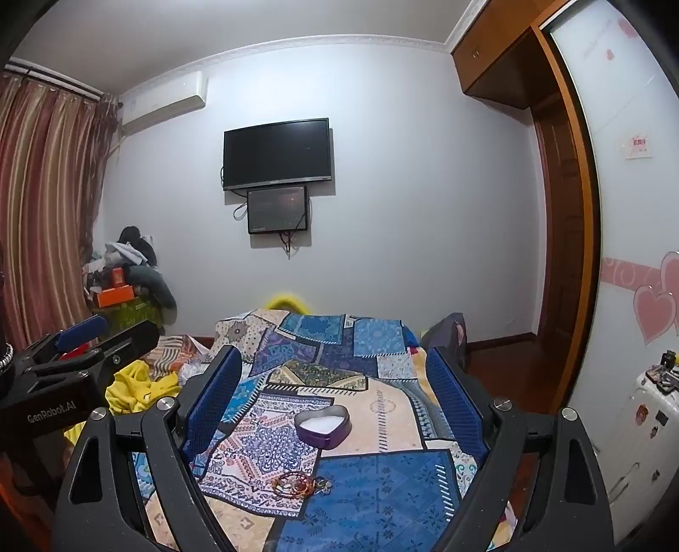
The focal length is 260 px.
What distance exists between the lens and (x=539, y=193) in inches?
62.00

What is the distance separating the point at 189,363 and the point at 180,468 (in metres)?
1.044

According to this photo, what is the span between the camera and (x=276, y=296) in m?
1.779

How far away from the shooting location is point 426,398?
0.632 metres

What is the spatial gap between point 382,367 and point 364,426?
428 mm

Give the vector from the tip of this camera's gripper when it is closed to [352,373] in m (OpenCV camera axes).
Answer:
(0.057, 0.206, 0.526)

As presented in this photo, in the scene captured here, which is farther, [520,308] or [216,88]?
[520,308]

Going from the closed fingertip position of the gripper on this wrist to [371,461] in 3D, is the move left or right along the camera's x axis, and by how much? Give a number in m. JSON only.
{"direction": "right", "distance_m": 0.061}

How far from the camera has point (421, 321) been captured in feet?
5.890

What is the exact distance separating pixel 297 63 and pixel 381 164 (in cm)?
105.0

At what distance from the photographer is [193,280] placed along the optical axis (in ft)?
5.788

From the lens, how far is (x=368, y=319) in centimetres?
106.7

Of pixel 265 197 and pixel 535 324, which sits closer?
pixel 265 197

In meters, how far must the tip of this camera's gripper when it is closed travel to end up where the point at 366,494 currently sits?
0.280

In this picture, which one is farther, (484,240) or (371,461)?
(484,240)

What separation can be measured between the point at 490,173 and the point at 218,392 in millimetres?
2124

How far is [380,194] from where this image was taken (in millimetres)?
1640

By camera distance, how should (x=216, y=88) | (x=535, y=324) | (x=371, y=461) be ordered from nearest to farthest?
(x=371, y=461) < (x=216, y=88) < (x=535, y=324)

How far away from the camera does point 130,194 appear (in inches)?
64.94

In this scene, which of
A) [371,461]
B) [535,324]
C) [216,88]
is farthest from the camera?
[535,324]

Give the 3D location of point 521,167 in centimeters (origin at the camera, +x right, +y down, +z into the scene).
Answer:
(155.4, -92.1, 155.9)

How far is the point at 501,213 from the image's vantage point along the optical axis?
1.637m

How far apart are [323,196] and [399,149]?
0.619m

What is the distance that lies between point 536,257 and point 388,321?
1662 mm

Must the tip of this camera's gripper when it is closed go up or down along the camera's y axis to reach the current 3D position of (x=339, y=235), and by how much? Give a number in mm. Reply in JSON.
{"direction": "up", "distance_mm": 331}

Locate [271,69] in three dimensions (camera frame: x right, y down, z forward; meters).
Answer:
(-0.446, -1.597, 1.471)

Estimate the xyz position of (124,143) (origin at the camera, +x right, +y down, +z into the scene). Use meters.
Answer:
(-1.859, -1.244, 1.567)
